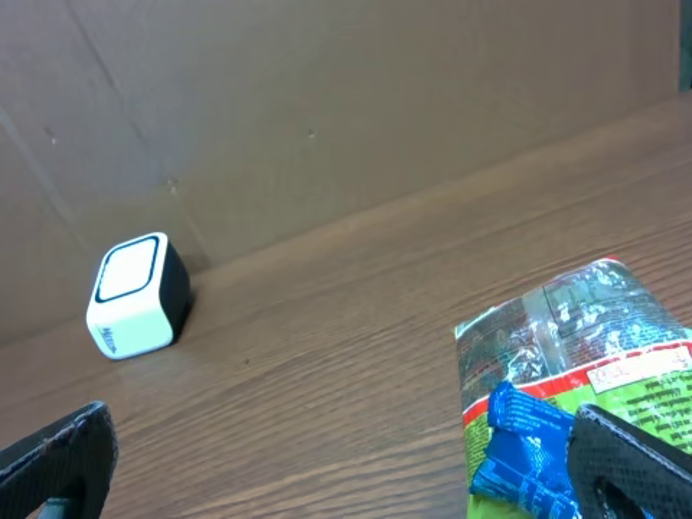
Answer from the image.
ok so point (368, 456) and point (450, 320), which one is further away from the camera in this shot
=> point (450, 320)
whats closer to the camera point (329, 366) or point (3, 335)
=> point (329, 366)
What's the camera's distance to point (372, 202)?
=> about 629 mm
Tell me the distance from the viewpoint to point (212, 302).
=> about 558 mm
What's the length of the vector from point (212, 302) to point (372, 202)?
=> about 243 mm
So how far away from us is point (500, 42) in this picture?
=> about 554 mm
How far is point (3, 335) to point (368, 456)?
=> about 626 mm
